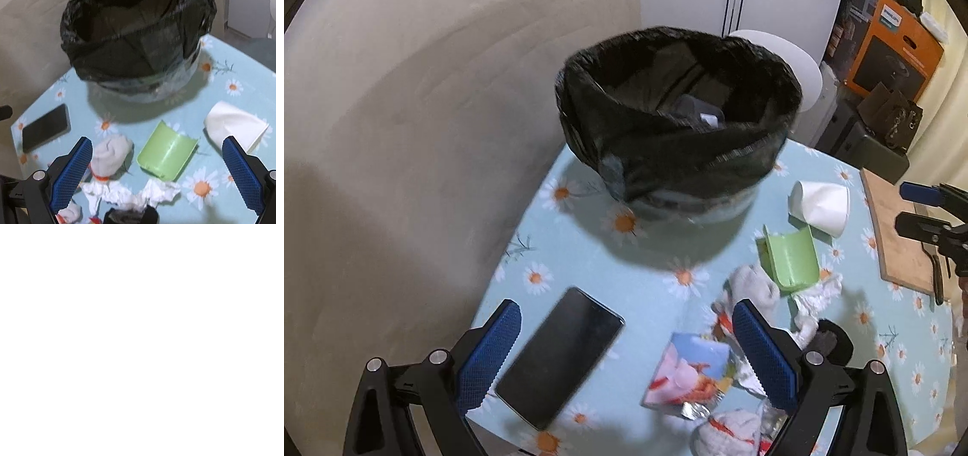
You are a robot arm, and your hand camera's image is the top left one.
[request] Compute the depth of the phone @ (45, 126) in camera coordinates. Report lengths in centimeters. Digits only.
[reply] 39.5
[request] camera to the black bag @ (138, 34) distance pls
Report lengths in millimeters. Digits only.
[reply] 184
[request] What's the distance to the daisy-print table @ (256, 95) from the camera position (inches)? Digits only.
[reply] 11.5
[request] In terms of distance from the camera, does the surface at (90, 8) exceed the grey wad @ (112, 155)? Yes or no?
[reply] Yes.
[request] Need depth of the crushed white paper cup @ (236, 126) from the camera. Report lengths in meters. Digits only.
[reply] 0.234
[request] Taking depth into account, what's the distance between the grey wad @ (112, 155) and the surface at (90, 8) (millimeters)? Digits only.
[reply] 293
